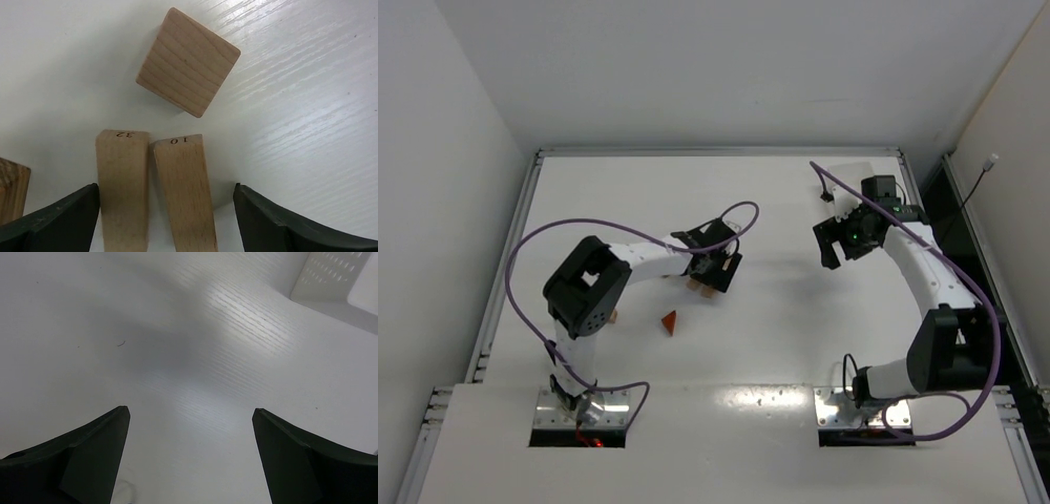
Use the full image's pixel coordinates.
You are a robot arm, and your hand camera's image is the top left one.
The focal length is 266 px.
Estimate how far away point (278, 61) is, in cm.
12.3
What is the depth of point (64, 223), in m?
0.098
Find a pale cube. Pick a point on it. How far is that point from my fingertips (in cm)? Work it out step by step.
Where the fingertips would meet: pixel (165, 190), depth: about 14.9 cm
Pale cube: pixel (188, 61), depth: about 9.9 cm
Forward = object depth - fingertip depth = 9.9 - 14.9 = -5.0 cm
Right of the fingertips: about 1.1 cm
Down from the fingertips: about -5.4 cm
Total distance = sqrt(forward^2 + right^2 + down^2) = sqrt((-5.0)^2 + 1.1^2 + (-5.4)^2) = 7.4 cm
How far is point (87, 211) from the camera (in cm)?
12.2
